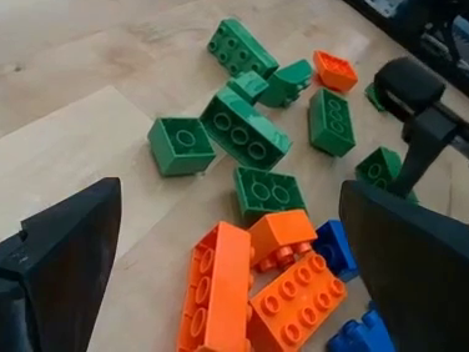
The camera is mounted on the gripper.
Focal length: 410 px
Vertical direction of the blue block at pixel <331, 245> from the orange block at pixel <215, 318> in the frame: up
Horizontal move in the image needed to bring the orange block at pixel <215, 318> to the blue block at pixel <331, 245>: right.
